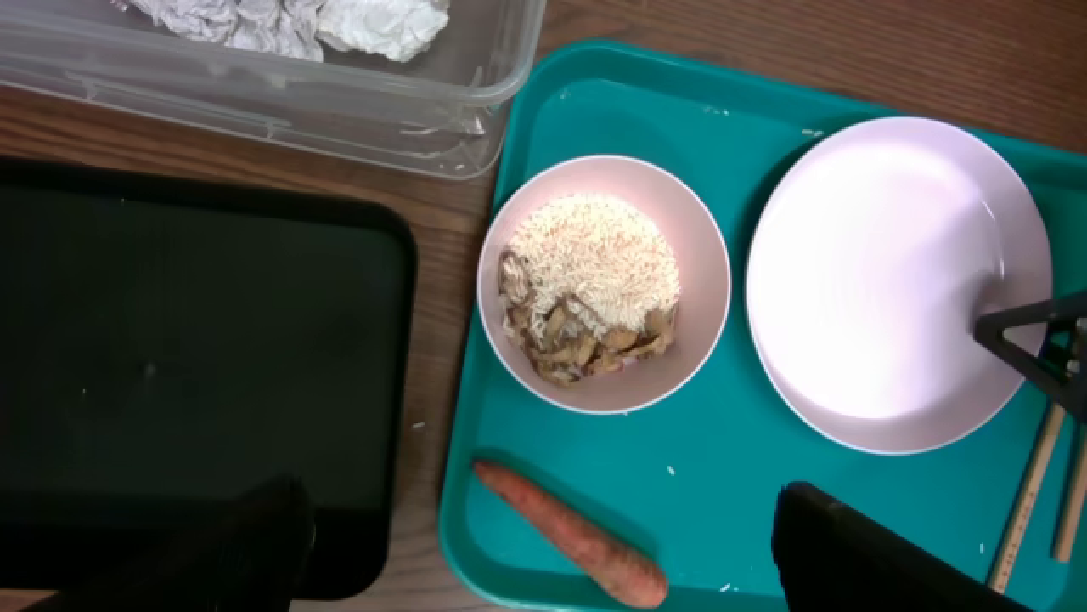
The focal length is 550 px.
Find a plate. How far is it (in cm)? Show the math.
Position in the image: (901, 245)
Endpoints: (844, 444), (948, 124)
Size in the image = √((948 − 844)² + (444 − 124)²) = 336 px
Actual size ≈ 18.7 cm
Depth = focal length × actual size ÷ size in the image = 550 × 18.7 ÷ 336 = 30.6 cm
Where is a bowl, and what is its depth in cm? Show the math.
Position in the image: (624, 177)
Endpoints: (546, 170), (660, 398)
Size in the image = √((660 − 546)² + (398 − 170)²) = 255 px
Actual size ≈ 12.0 cm
Depth = focal length × actual size ÷ size in the image = 550 × 12.0 ÷ 255 = 25.9 cm
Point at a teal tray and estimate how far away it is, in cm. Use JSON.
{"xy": [722, 124], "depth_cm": 30.9}
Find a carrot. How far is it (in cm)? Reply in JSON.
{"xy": [617, 566], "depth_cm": 28.6}
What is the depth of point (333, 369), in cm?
28.6
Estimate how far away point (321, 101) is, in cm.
27.3
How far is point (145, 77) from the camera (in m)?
0.264
